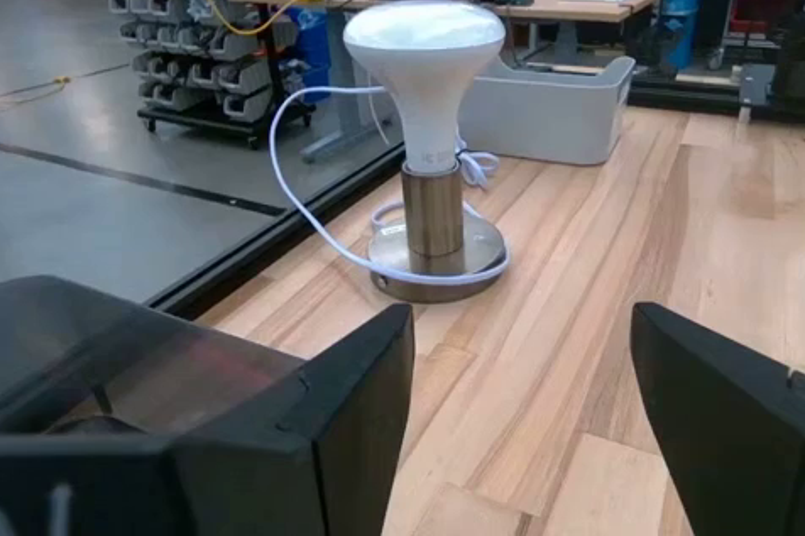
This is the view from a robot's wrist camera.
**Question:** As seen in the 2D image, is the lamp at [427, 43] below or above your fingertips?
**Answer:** above

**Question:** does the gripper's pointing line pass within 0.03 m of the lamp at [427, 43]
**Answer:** no

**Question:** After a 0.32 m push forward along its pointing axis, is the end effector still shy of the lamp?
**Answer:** no

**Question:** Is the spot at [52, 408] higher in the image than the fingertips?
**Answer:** no

